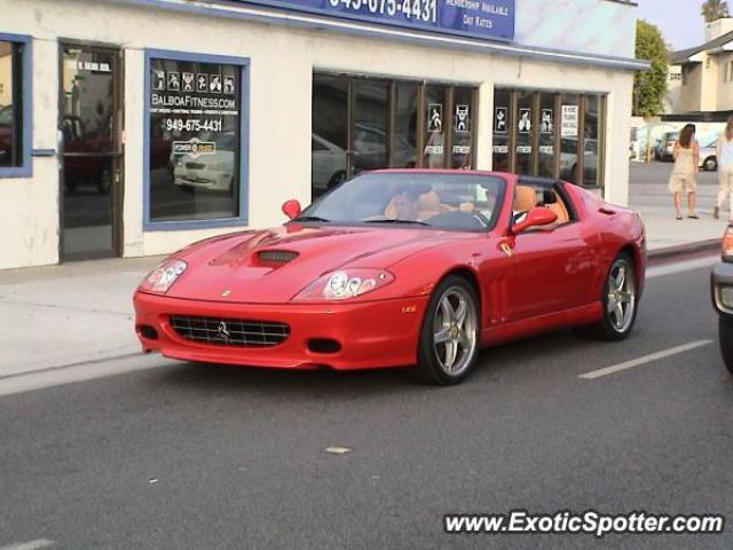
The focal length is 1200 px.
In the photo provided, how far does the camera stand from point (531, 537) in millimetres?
4762

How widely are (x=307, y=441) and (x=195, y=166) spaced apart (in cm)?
883

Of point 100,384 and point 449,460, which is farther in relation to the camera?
point 100,384

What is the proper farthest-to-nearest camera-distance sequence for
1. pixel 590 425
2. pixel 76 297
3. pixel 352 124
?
1. pixel 352 124
2. pixel 76 297
3. pixel 590 425

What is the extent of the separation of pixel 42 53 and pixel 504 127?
9.59m

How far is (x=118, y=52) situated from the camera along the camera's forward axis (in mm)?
13398

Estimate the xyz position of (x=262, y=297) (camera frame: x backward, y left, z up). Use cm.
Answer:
(-703, 61, -13)

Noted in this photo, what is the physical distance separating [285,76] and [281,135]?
0.78 m

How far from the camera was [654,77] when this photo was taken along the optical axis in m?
79.1

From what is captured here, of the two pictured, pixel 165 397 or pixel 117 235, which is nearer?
pixel 165 397

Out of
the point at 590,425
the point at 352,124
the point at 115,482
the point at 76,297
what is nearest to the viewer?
the point at 115,482

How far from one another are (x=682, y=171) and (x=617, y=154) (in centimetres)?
203

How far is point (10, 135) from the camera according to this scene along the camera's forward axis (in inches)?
490

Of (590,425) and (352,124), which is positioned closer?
(590,425)

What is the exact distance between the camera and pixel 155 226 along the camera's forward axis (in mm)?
13992

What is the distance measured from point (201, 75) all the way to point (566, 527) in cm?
1057

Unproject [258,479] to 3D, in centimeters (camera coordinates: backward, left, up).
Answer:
(-551, 50, -94)

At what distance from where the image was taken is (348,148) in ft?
55.8

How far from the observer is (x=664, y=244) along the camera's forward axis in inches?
669

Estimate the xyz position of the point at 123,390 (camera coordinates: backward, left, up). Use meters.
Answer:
(-7.53, 1.53, -0.72)

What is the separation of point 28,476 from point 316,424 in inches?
64.2

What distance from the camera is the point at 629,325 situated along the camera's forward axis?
31.3 ft

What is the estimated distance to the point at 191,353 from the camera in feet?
23.8
